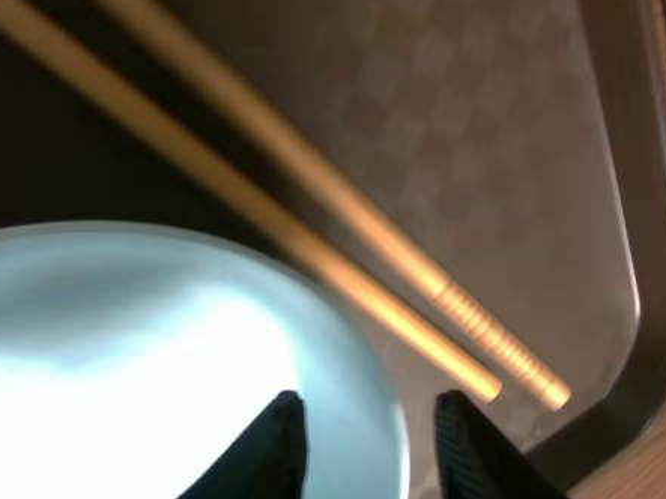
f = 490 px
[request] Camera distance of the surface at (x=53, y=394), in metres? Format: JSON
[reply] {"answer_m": 0.122}
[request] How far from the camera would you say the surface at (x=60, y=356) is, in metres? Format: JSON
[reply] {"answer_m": 0.121}
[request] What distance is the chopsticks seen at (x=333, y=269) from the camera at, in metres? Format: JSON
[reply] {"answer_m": 0.143}
